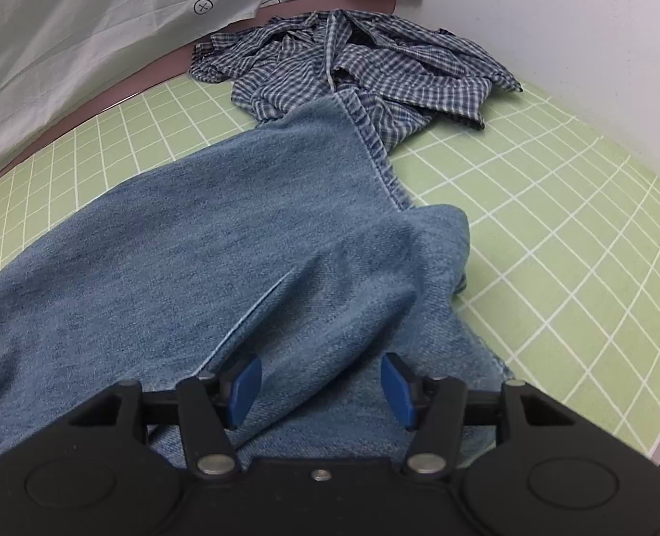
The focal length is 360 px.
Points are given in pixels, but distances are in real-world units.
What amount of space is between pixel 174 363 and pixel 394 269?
0.14m

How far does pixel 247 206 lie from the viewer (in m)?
0.27

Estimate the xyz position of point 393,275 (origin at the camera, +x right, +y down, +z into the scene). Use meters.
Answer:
(0.036, 0.004, 0.206)

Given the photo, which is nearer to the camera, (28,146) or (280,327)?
(280,327)

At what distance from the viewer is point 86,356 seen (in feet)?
0.67

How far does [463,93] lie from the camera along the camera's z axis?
0.34m

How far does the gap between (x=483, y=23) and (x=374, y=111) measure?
0.32 meters

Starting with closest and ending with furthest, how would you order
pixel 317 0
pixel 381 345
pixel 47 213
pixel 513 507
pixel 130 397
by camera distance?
1. pixel 513 507
2. pixel 130 397
3. pixel 381 345
4. pixel 47 213
5. pixel 317 0

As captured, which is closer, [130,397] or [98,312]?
[130,397]

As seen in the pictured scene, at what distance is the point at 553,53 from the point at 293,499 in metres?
0.54

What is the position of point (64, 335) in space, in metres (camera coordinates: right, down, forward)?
(-0.194, 0.048, 0.211)

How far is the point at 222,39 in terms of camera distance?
45.3cm

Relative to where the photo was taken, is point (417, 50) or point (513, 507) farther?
point (417, 50)

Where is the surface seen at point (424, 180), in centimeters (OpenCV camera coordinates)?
(8.0, -7.5, 29.5)

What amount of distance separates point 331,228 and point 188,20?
1.372 ft

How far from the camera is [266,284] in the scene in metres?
0.23

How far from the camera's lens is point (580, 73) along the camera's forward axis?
33.7cm

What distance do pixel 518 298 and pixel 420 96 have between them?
0.769 feet

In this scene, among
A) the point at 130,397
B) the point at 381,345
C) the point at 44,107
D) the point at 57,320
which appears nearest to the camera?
the point at 130,397

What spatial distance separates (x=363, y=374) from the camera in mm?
186

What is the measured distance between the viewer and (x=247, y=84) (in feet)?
1.28

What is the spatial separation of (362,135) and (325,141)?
0.102ft

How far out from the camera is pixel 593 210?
27.7 cm
